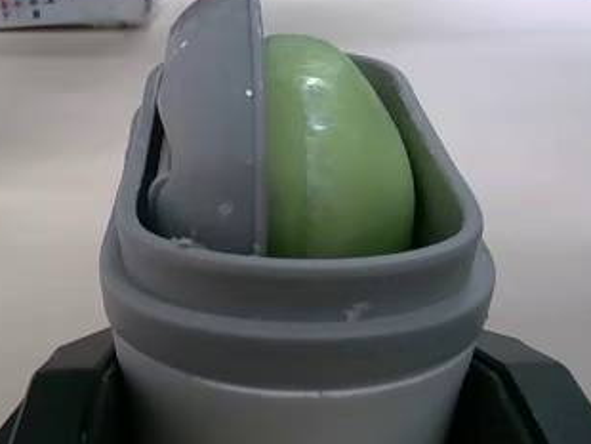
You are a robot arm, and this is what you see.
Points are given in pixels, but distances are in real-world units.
The Euclidean distance from the spot at pixel x=199, y=111 to the spot at pixel x=225, y=260 measures 2 centimetres.
The spot at pixel x=517, y=414 lies at roughly 7 centimetres from the camera.
From the viewpoint of this photo, the spot at pixel x=199, y=111 is 8 centimetres away.
The spot at pixel x=111, y=262 sits 8 centimetres from the camera.
The distance between the lens and the spot at pixel x=302, y=250 is 8 centimetres.
From the lens, the spot at pixel x=403, y=298 is about 7 centimetres away.
The distance from the camera to the spot at pixel x=225, y=260 is 7 centimetres.
